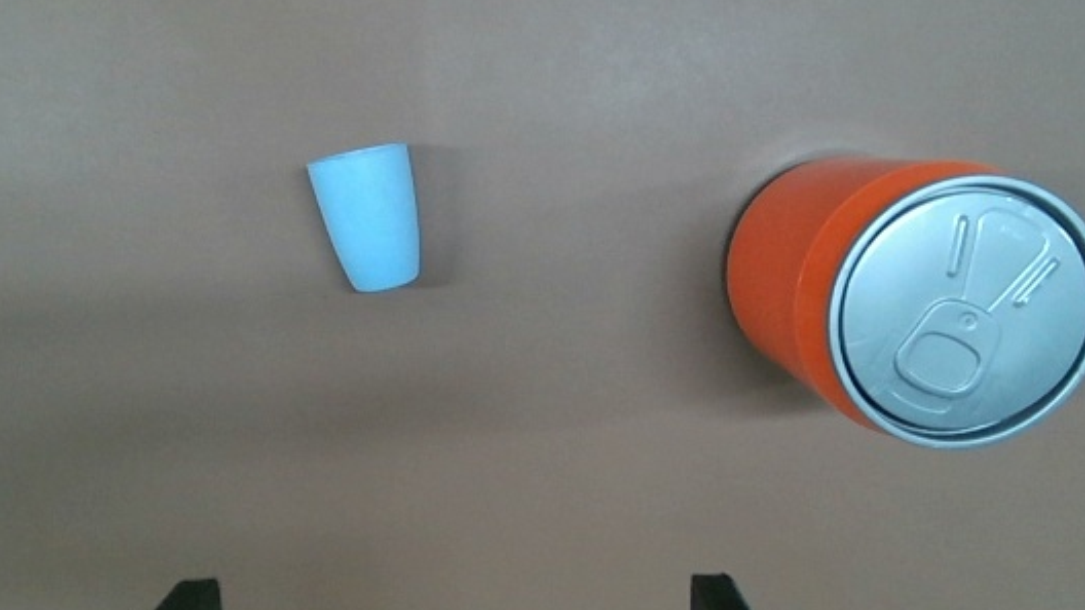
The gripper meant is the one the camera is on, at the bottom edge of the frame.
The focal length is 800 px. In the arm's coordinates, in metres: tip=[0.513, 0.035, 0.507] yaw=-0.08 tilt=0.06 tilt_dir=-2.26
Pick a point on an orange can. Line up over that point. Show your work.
Orange can: at (931, 294)
Spot straight below the gripper: (513, 267)
Error right in the image ~ 0.252 m
Error up in the image ~ 0.006 m, after correcting for the viewing angle (in raw pixels, the point is below the landing spot)
Image right, in the arm's axes = (cos(yaw), sin(yaw)) = (cos(-0.08), sin(-0.08)) = (0.997, -0.080)
Image up, in the arm's axes = (-sin(yaw), cos(yaw)) = (0.080, 0.997)
Move = error right * image right + error up * image up = 0.252 * (0.997, -0.080) + 0.006 * (0.080, 0.997) = (0.252, -0.014) m
Target = tip + move = (0.513, 0.035) + (0.252, -0.014) = (0.765, 0.021) m
Distance to move = sqrt(0.252**2 + (-0.014)**2) = 0.252 m
Lined up to begin with (within 0.02 m)? 0.252 >= 0.02, so no
